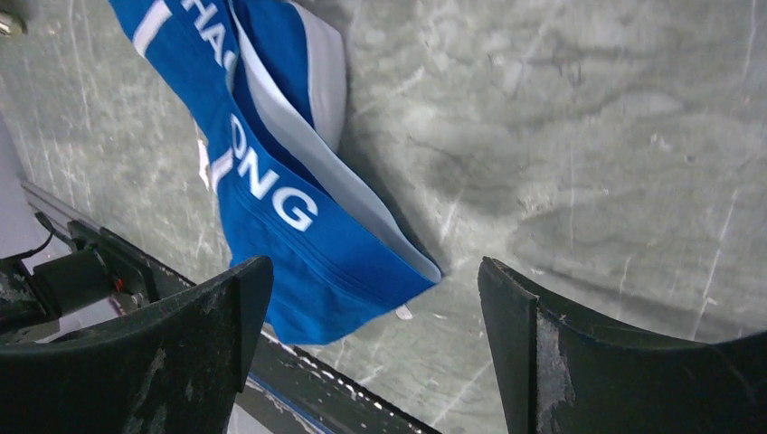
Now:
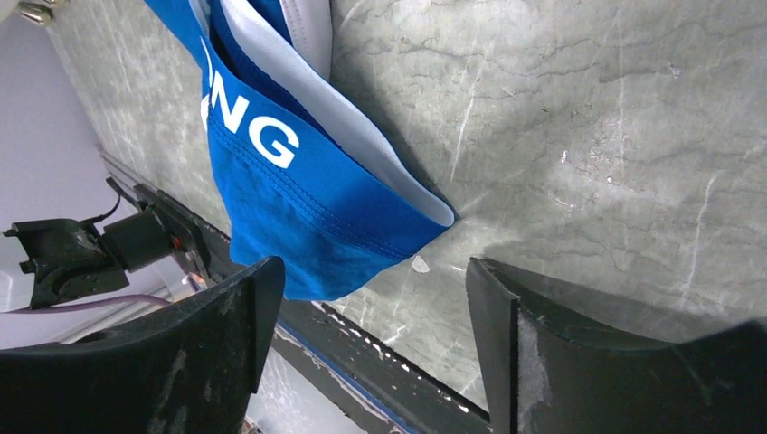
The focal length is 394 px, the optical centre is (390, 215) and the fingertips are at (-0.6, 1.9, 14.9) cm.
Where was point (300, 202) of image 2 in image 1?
[314, 260]
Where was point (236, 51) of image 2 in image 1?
[263, 131]
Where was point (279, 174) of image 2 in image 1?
[297, 235]
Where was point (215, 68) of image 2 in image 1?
[250, 144]
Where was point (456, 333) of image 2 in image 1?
[432, 371]
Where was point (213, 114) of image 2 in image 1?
[241, 181]
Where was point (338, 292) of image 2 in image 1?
[333, 337]
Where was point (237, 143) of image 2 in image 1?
[260, 207]
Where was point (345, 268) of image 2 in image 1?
[344, 316]
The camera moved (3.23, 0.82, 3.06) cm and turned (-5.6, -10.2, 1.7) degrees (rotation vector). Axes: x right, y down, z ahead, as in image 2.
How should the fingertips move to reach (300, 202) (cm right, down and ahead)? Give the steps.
Same point in image 1: (314, 260)
Lens distortion: small
With the camera's turn undone = (314, 260) rotated by (5.6, 10.2, -1.7) degrees = (386, 222)
Parallax in x = 386 - 300 = 86 px
Pixels from centre = 386 - 390 = -4 px
Depth = (focal length · move right - pixels from centre · move ahead) / parallax = (394 · 3.23 - (-4) · 3.06) / 86 = (1272.62 - (-12.24)) / 86 = 1284.86 / 86 = 14.9 cm
Right of the camera = (x - centre x) · depth / focal length = (300 - 390) · 14.9 / 394 = -3.4 cm
Down from the camera = (y - centre y) · depth / focal length = (202 - 215) · 14.9 / 394 = -0.5 cm
Offset = (right, down, depth) - fingertips = (-3.4, -0.5, 14.9) - (-0.6, 1.9, 14.9) = (-2.8, -2.4, 0.0) cm
If I closed now, would that point be between the fingertips? no
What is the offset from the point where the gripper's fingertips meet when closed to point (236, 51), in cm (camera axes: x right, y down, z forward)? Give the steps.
Same point in image 1: (263, 131)
Lens distortion: small
With the camera's turn undone = (263, 131) rotated by (5.6, 10.2, -1.7) degrees = (332, 97)
Parallax in x = 332 - 236 = 96 px
Pixels from centre = 332 - 390 = -58 px
Depth = (focal length · move right - pixels from centre · move ahead) / parallax = (394 · 3.23 - (-58) · 3.06) / 96 = (1272.62 - (-177.48)) / 96 = 1450.1 / 96 = 15.1 cm
Right of the camera = (x - centre x) · depth / focal length = (236 - 390) · 15.1 / 394 = -5.9 cm
Down from the camera = (y - centre y) · depth / focal length = (51 - 215) · 15.1 / 394 = -6.3 cm
Offset = (right, down, depth) - fingertips = (-5.9, -6.3, 15.1) - (-0.6, 1.9, 14.9) = (-5.3, -8.2, 0.2) cm
If I closed now, would that point be between the fingertips? no
